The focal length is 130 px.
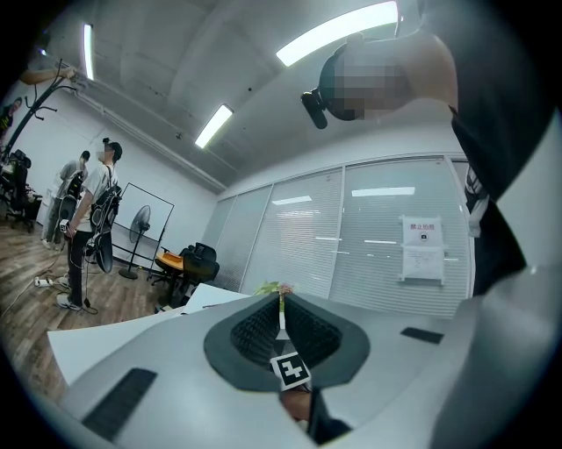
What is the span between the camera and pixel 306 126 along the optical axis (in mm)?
2245

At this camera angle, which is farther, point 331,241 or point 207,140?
point 207,140

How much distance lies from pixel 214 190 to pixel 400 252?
15.294 feet

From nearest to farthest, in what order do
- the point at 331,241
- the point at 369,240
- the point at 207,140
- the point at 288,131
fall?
1. the point at 369,240
2. the point at 331,241
3. the point at 207,140
4. the point at 288,131

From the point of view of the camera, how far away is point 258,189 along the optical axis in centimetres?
252.0

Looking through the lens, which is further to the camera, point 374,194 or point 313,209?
point 313,209

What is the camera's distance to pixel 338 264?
3.664 ft

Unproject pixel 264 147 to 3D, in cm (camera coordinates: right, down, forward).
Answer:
(-41.1, -199.0, 310.5)

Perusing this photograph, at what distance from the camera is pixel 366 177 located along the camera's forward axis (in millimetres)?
1225

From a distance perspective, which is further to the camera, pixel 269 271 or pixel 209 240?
pixel 209 240

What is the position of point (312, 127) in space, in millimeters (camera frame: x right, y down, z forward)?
(615, -1919, 2221)

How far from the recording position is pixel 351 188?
4.268 ft

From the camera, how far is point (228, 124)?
2.64 metres

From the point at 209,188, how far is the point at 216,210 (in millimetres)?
899

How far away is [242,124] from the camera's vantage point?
102.29 inches

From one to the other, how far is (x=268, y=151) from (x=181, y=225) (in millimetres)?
3097

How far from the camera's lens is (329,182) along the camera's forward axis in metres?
1.51

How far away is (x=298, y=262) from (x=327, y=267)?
329 mm

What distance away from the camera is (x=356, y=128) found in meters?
1.56

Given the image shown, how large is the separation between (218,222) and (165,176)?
2.06m

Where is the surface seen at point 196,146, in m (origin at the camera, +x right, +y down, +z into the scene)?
(-2.431, -2.285, 3.104)

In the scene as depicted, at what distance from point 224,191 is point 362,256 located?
3895 mm

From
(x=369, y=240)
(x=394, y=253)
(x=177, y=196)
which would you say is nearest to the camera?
(x=394, y=253)
